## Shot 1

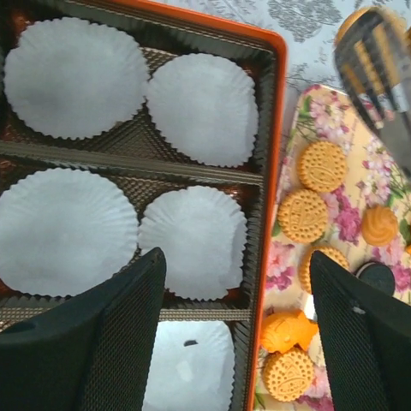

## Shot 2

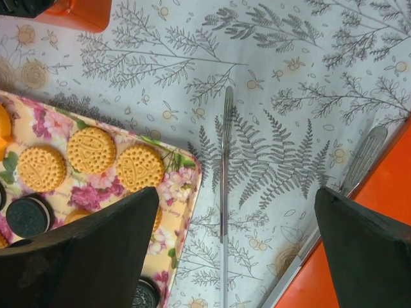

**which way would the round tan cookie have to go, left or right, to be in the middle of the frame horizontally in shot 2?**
right

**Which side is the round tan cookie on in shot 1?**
right

